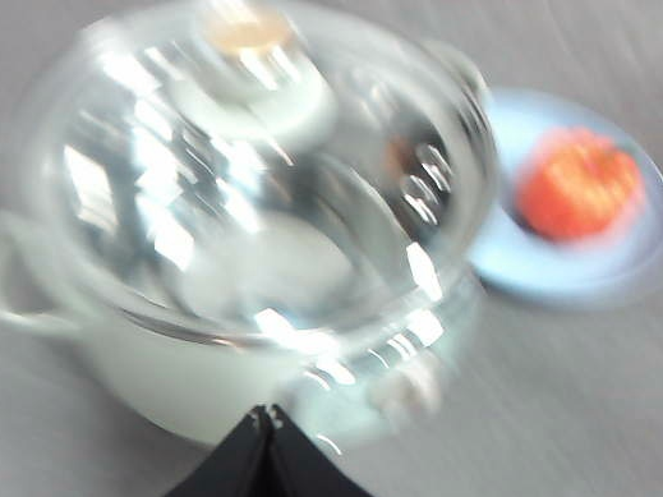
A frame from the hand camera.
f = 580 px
> After a quarter turn counterclockwise, is the orange pumpkin below or above the lid?
Above
> For an observer opposite the camera and looking at it, does the lid appear to the right of the orange pumpkin?
Yes
> Would nudging the camera leftward bring the blue plate located at (604, 268) closer to the middle of the view?
No
